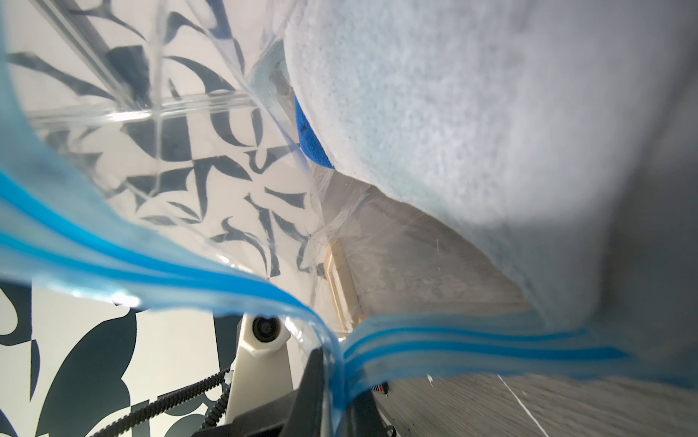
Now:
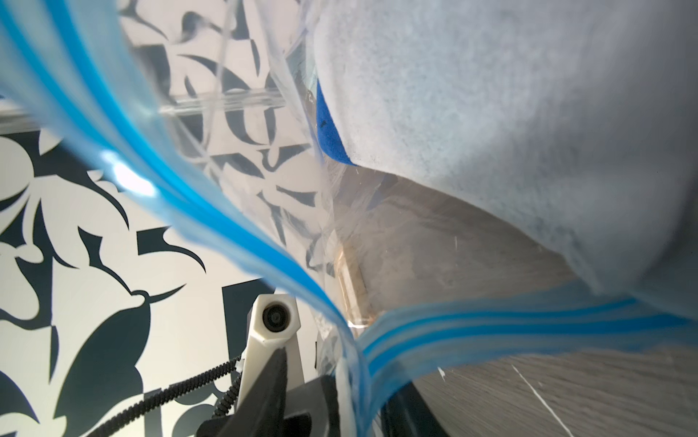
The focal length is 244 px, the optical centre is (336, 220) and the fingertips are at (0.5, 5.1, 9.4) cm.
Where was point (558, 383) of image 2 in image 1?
[542, 393]
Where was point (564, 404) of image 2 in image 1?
[548, 415]
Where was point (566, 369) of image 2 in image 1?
[549, 379]
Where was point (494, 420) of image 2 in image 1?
[481, 429]
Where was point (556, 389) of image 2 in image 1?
[539, 400]
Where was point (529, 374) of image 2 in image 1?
[513, 383]
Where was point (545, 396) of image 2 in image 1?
[530, 406]
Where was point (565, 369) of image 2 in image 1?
[549, 379]
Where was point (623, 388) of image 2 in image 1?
[606, 400]
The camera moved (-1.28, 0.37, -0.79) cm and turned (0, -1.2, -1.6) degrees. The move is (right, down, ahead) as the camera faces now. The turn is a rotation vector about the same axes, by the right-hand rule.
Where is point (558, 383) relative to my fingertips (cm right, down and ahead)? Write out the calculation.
Same point in image 1: (542, 393)
Lens distortion: small
Corrected for the turn = (542, 393) rotated by (0, 1.2, 1.6) degrees = (546, 402)
Disparity in y = 402 - 383 = 19 px
Pixels from centre = 402 - 220 = 182 px
Depth = (focal length × move down - pixels from centre × move ahead) / disparity = (244 × 0.37 - 182 × (-0.79)) / 19 = (90.28 - (-143.78)) / 19 = 234.06 / 19 = 12.3 cm
Right of the camera ≈ 11.3 cm
Down from the camera ≈ 7.6 cm
From the fingertips = (right, down, depth) - fingertips = (11.3, 7.6, 12.3) - (0.5, 5.1, 9.4) = (10.8, 2.5, 2.9) cm
Would the fingertips close on that exact spot? no
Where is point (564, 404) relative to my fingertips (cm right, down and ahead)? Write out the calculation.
Same point in image 1: (548, 415)
Lens distortion: small
Corrected for the turn = (548, 415) rotated by (0, 1.2, 1.6) degrees = (551, 425)
Disparity in y = 425 - 404 = 21 px
Pixels from centre = 425 - 220 = 205 px
Depth = (focal length × move down - pixels from centre × move ahead) / disparity = (244 × 0.37 - 205 × (-0.79)) / 21 = (90.28 - (-161.95)) / 21 = 252.23 / 21 = 12.0 cm
Right of the camera ≈ 11.2 cm
Down from the camera ≈ 8.4 cm
From the fingertips = (right, down, depth) - fingertips = (11.2, 8.4, 12.0) - (0.5, 5.1, 9.4) = (10.7, 3.3, 2.6) cm
Would the fingertips close on that exact spot? no
